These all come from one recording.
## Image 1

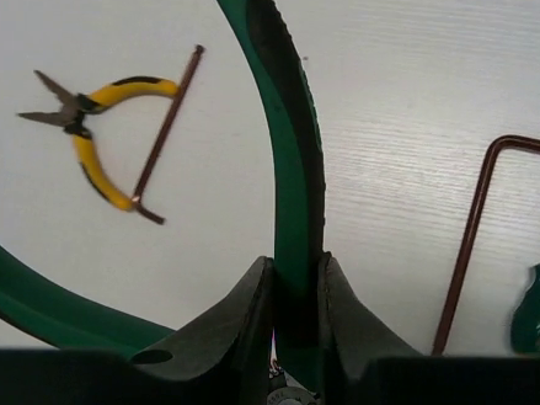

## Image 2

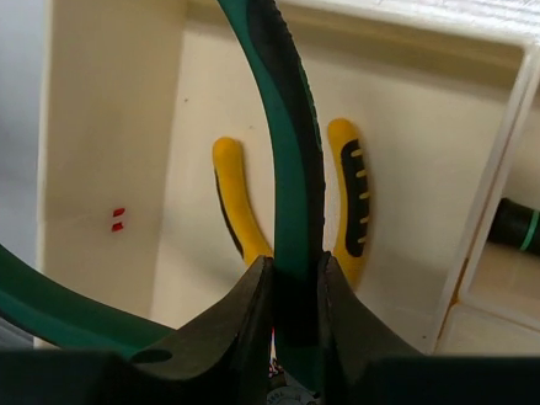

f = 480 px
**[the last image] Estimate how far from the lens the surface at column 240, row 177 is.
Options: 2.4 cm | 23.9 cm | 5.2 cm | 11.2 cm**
23.9 cm

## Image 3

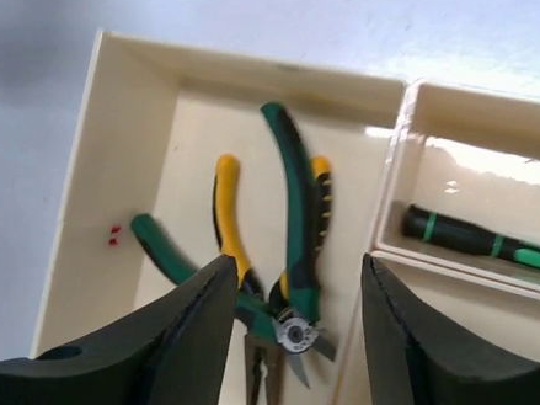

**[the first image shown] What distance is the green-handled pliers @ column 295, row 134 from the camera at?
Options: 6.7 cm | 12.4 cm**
12.4 cm

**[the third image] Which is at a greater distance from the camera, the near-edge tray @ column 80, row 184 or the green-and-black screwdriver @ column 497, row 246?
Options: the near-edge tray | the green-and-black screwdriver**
the near-edge tray

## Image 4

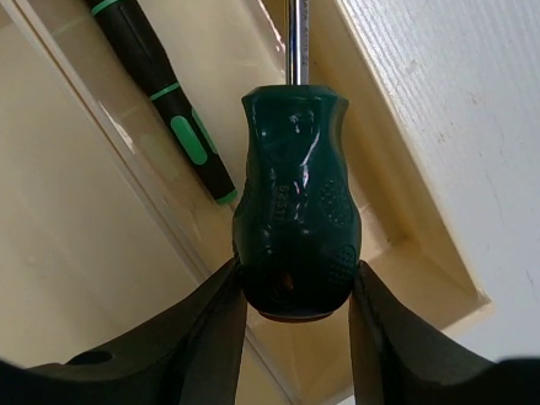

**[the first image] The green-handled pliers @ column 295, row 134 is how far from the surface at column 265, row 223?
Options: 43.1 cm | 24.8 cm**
24.8 cm

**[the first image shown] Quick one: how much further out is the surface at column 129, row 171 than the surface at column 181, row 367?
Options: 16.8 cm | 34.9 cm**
34.9 cm

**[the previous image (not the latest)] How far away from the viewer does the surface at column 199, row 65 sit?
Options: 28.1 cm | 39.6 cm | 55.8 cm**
28.1 cm

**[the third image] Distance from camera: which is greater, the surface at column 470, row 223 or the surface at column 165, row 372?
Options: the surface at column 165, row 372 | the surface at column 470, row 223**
the surface at column 470, row 223

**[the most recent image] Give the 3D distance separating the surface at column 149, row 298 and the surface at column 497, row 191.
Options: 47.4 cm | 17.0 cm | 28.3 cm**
17.0 cm

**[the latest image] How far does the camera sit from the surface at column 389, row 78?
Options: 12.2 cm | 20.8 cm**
20.8 cm

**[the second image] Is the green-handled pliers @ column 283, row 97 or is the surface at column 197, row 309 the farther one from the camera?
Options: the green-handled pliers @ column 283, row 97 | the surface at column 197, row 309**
the surface at column 197, row 309

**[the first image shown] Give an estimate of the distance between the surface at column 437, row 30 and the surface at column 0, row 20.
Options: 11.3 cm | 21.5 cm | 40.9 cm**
40.9 cm

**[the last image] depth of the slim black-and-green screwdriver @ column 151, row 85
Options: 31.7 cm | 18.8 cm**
18.8 cm

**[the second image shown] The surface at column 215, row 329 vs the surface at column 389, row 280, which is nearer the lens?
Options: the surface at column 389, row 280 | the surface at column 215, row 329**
the surface at column 215, row 329

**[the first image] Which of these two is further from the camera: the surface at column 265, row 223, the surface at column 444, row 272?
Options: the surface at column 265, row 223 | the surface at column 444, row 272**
the surface at column 265, row 223

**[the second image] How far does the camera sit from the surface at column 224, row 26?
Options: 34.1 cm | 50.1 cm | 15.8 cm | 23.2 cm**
23.2 cm

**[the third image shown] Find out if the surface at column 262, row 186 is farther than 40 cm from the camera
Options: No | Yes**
No

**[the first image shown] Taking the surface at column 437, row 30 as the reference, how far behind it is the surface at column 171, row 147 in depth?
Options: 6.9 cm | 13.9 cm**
6.9 cm

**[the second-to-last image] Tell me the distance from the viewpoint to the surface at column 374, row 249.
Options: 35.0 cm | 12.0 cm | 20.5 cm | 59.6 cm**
20.5 cm

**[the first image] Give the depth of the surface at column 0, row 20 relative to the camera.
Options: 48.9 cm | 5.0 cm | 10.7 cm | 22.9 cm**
48.9 cm

